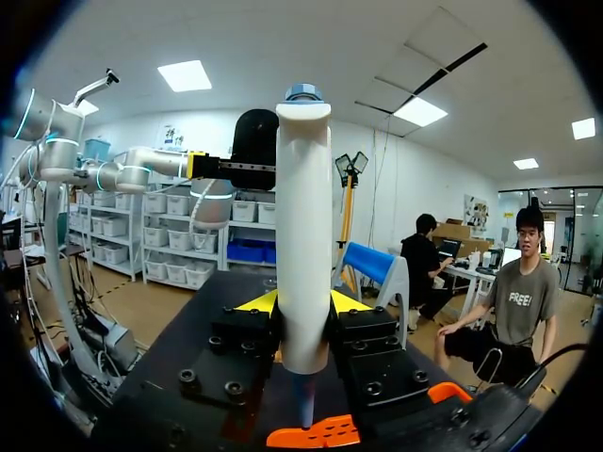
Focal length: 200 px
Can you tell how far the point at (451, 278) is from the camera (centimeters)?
Approx. 256 cm.
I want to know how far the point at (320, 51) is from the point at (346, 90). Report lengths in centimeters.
Approx. 74 cm.
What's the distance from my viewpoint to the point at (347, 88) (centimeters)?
Approx. 196 cm.
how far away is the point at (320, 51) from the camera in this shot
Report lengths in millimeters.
Approx. 1354 mm.
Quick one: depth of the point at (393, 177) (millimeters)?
Approx. 3000 mm.
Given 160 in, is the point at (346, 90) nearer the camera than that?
Yes.
